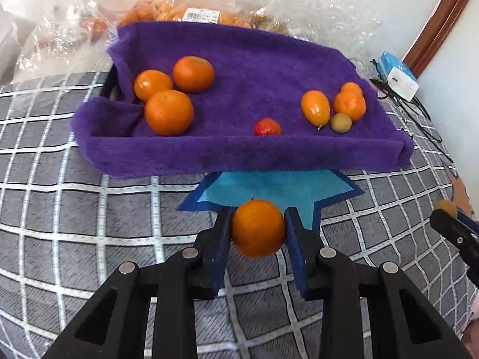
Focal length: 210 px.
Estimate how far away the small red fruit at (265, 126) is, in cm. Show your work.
Real span ~ 2.3 cm
Opposite edges: (254, 127), (280, 126)
Span in the image = sqrt((280 - 254)**2 + (127 - 126)**2) = 26 px
Depth = focal length * real span / span in the image = 210 * 2.3 / 26 = 18.6 cm
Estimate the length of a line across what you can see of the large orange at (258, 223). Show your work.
Real span ~ 3.1 cm
Opposite edges: (258, 199), (258, 257)
Span in the image = 257 - 199 = 58 px
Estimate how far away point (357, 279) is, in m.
0.060
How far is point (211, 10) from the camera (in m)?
0.279
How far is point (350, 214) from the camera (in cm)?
18.2
